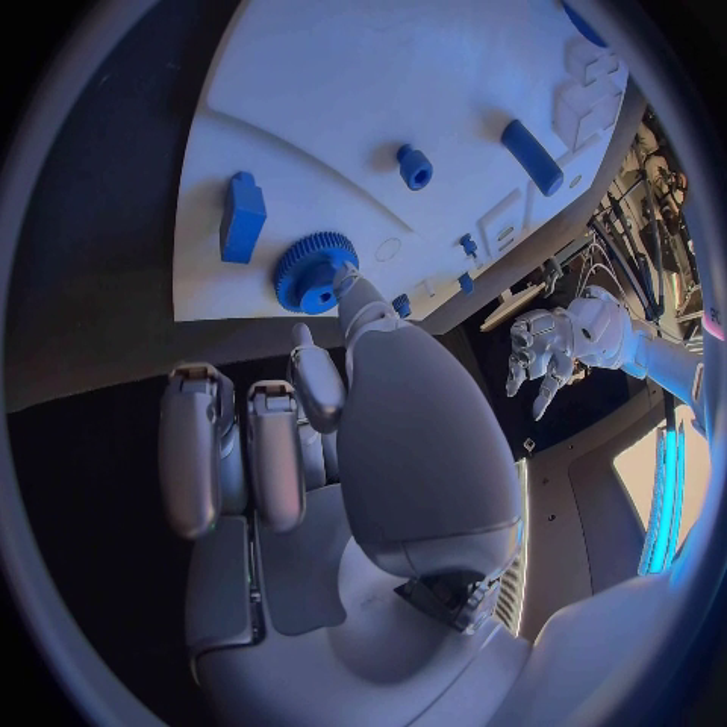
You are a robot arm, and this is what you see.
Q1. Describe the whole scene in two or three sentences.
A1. A grey robotic hand reaches toward a pale board holding several plastic parts of different shapes. A second robotic hand is visible on the right, with cables and a glowing strip of light nearby. The view is round and distorted, like that of a fisheye lens.

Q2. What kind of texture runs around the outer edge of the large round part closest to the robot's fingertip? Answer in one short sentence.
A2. Its outer edge is lined with evenly spaced ridges, or teeth.

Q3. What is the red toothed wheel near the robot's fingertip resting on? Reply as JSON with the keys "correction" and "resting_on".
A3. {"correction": "The toothed wheel is blue, not red.", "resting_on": "a white board"}

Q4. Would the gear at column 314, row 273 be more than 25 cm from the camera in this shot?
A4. No.

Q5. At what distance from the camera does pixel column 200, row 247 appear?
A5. Approximately 7.8 cm.

